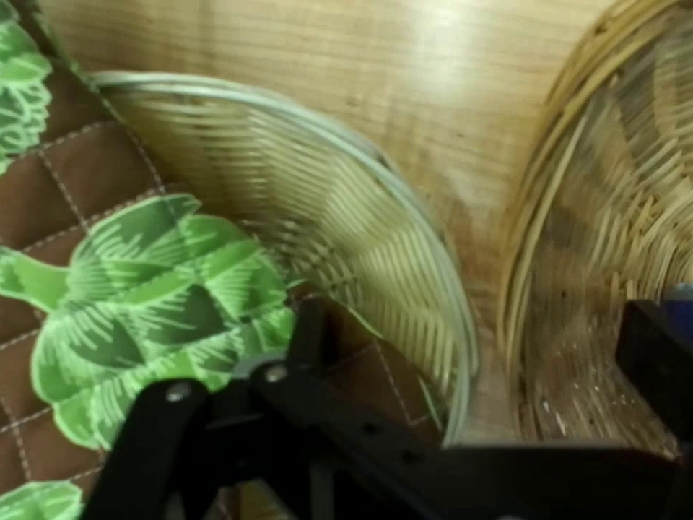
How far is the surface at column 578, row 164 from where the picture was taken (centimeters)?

16.3 cm

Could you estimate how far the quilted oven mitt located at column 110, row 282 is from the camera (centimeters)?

14.0 cm

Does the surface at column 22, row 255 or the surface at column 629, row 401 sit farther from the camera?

the surface at column 629, row 401

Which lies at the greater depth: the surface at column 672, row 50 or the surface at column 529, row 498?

the surface at column 672, row 50

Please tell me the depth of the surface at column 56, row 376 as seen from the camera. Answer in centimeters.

14.7 cm

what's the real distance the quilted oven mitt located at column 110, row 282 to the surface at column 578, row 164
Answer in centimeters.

14.0 cm

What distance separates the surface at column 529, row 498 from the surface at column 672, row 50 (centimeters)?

14.6 cm

